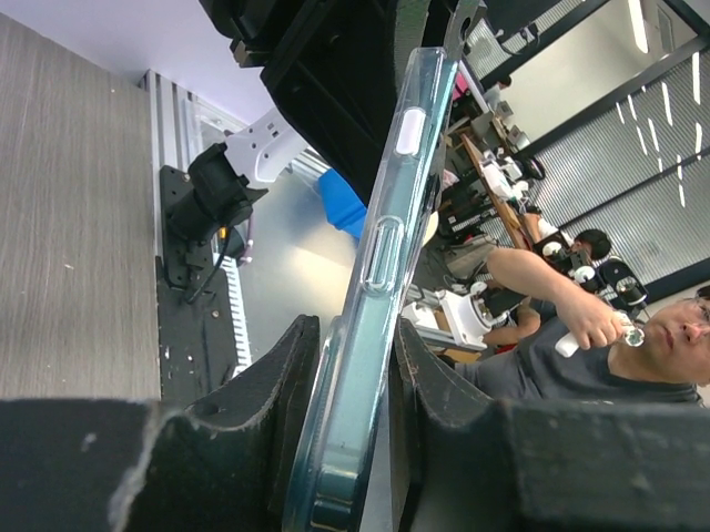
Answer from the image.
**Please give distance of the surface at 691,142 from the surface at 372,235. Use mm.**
About 4603 millimetres

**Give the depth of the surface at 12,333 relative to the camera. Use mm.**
About 376 millimetres

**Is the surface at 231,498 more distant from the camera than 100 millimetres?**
No

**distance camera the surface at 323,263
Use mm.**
About 826 millimetres

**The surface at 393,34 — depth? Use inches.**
About 6 inches

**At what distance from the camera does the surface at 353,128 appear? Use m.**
About 0.18 metres

